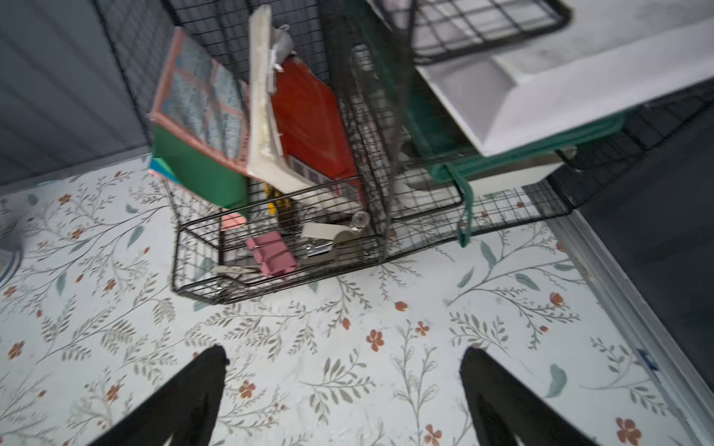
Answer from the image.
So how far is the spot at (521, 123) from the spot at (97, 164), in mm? approximately 561 mm
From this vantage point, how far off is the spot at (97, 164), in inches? approximately 15.7 in
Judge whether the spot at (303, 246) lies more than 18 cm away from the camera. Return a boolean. true
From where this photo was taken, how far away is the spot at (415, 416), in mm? approximately 212 mm
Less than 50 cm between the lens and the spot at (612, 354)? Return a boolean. true
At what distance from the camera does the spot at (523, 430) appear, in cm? approximately 6.5 cm
